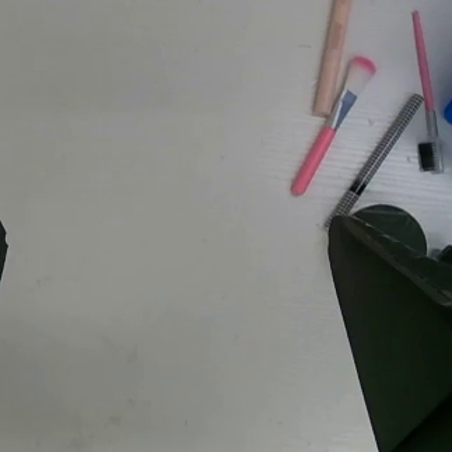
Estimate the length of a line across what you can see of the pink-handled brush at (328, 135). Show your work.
Physical size ≈ 12.5 cm
Opposite edges: (298, 195), (367, 59)
Size in the image = √((367 − 298)² + (195 − 59)²) = 153 px
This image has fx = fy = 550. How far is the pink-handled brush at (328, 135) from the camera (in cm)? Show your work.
Distance from the camera = focal length × physical size ÷ size in the image = 550 × 12.5 ÷ 153 = 44.9 cm
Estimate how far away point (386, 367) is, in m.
0.108
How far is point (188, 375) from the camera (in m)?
0.424
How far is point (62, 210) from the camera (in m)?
0.451
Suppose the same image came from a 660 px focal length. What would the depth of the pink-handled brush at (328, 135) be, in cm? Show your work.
Distance from the camera = focal length × physical size ÷ size in the image = 660 × 12.5 ÷ 153 = 53.9 cm
